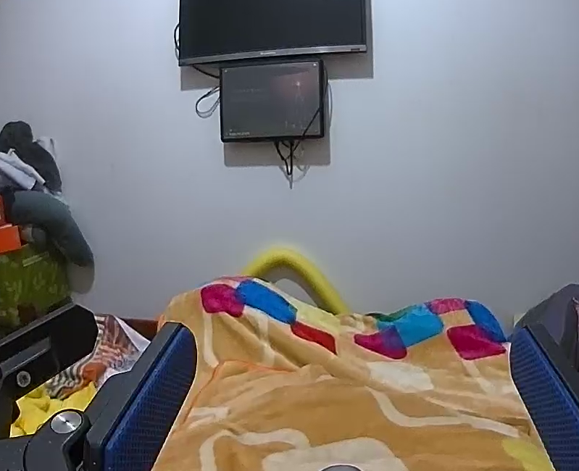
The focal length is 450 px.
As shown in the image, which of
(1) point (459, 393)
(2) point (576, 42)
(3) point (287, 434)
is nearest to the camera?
(3) point (287, 434)

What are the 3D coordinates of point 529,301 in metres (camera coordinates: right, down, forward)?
(0.990, 0.290, 1.664)

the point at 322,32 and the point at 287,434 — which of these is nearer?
the point at 287,434

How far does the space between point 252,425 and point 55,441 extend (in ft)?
1.761

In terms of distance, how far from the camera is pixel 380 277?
1.744 metres

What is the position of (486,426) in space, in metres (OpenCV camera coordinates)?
(0.270, 0.276, 0.550)

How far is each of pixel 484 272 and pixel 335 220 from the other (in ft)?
2.093

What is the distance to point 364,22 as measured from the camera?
148.5 centimetres

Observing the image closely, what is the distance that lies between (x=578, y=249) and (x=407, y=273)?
747mm

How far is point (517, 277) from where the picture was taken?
1651mm

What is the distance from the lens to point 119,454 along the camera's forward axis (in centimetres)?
9.1

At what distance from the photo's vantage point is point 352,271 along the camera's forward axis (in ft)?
5.761

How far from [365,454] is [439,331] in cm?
49.3

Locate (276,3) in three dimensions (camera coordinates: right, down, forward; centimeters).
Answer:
(-6.9, -86.0, 151.8)

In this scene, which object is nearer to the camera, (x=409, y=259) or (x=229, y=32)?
(x=229, y=32)

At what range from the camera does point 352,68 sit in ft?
5.217

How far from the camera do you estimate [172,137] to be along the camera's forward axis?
1764 mm

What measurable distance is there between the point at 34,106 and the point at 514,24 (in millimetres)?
2162

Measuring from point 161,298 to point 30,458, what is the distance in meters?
1.927

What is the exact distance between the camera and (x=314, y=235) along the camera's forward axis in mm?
1750

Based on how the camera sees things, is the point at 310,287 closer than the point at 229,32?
No

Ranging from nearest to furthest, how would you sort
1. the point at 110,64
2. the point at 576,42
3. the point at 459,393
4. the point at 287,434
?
the point at 287,434 < the point at 459,393 < the point at 576,42 < the point at 110,64

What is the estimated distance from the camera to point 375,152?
1.644m
